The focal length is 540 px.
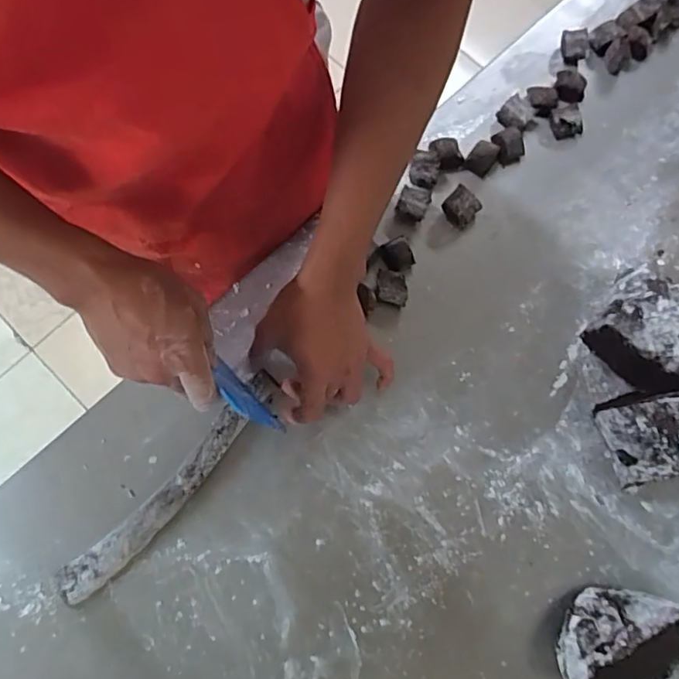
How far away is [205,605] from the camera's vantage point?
18.31 inches

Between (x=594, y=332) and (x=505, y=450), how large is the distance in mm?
144

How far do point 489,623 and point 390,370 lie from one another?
0.783 ft

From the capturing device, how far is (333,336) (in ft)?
1.44

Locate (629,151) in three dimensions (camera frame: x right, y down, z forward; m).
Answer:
(0.324, -0.209, 0.616)

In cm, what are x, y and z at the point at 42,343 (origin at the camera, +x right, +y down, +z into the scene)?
(-74.6, 1.1, 133.6)

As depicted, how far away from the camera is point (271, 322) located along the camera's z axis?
0.46m

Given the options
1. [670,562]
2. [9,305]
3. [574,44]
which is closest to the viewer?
[670,562]

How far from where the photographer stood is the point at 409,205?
22.13 inches

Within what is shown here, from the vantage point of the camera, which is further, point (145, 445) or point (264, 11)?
point (145, 445)

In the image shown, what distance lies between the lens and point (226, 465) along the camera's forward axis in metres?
0.50

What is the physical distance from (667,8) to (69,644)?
901 millimetres

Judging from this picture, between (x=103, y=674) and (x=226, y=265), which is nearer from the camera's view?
(x=103, y=674)

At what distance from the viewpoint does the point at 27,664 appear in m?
0.44

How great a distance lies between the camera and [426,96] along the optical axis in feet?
1.33

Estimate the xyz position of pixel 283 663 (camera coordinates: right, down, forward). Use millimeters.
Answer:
(-48, 278, 452)

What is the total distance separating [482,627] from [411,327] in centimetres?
28.1

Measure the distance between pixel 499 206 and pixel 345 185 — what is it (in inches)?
9.33

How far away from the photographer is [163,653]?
0.45 m

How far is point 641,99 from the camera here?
635mm

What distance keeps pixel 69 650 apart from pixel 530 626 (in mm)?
401

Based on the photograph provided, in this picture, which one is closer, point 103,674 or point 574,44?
point 103,674

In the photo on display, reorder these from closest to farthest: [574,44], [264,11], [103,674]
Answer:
[264,11] < [103,674] < [574,44]
